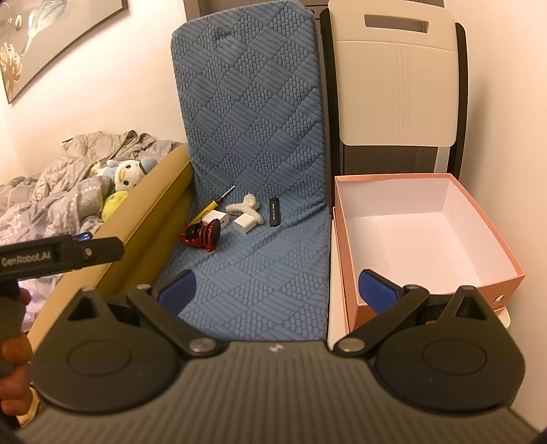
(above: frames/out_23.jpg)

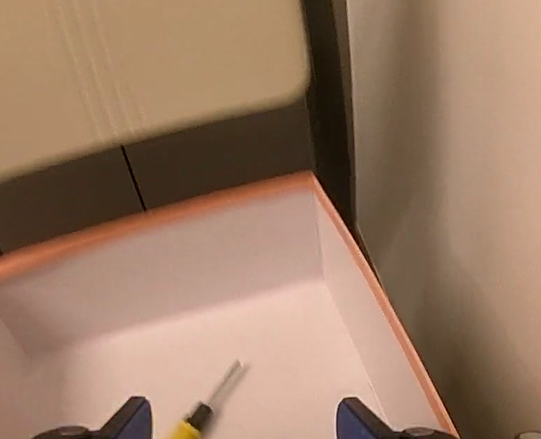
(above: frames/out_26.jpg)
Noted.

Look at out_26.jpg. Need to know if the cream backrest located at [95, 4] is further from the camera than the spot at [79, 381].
no

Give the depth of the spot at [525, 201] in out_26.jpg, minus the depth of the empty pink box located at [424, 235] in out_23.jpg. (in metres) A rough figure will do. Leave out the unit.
-0.14

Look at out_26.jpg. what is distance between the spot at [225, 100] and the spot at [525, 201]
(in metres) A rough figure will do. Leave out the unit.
0.24

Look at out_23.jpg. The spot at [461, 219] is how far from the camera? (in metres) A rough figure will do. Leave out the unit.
0.47

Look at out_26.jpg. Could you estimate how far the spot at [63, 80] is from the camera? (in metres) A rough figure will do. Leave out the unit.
0.34

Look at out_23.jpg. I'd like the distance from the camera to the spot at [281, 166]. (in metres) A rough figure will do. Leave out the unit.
0.61

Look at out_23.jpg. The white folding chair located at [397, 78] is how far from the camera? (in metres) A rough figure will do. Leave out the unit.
0.44

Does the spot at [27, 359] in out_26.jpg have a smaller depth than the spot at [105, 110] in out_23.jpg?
yes

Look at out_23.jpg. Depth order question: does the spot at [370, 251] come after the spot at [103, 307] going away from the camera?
yes

